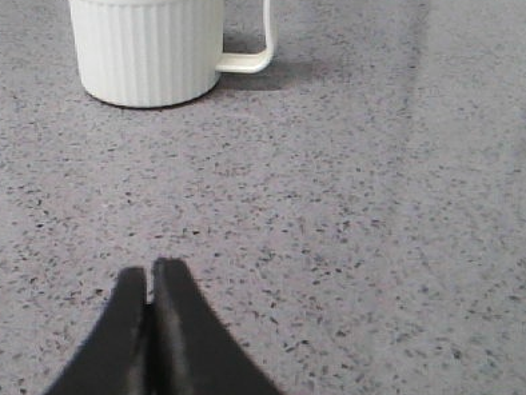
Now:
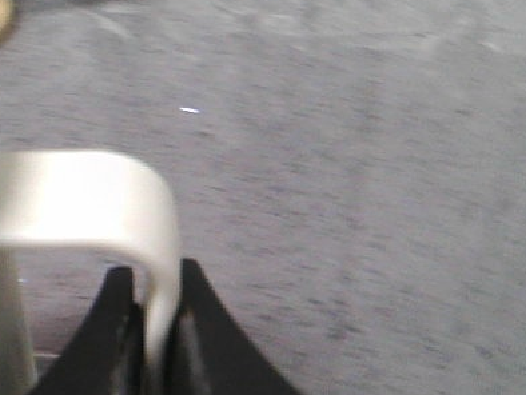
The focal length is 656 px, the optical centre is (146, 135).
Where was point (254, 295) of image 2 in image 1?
[298, 32]
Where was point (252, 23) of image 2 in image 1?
out of view
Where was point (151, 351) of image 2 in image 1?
moved
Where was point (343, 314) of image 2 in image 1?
[345, 38]
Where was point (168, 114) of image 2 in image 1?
out of view
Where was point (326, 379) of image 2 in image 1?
[330, 53]
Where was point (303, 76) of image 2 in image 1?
out of view
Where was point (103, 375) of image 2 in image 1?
on the gripper
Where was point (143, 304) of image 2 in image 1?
on the gripper
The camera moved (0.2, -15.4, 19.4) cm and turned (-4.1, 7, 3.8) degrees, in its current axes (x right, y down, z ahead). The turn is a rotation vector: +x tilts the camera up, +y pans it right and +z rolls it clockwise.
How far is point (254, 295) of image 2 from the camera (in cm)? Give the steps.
In image 1: (298, 32)
Lens distortion: small
With the camera's turn undone = (298, 32) rotated by (4.1, -7, -3.8) degrees = (208, -21)
Disparity in y = -21 - 295 = -316 px
Pixels from centre = -21 - 135 = -156 px
Depth = (focal length * move down - pixels from centre * move ahead) / disparity = (656 * (-15.4) - (-156) * 19.4) / (-316) = (-10102.4 - (-3026.4)) / (-316) = -7076 / (-316) = 22.4 cm
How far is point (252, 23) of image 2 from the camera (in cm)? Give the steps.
In image 1: out of view, so can't triangulate
Depth by eye ~ 40.2 cm
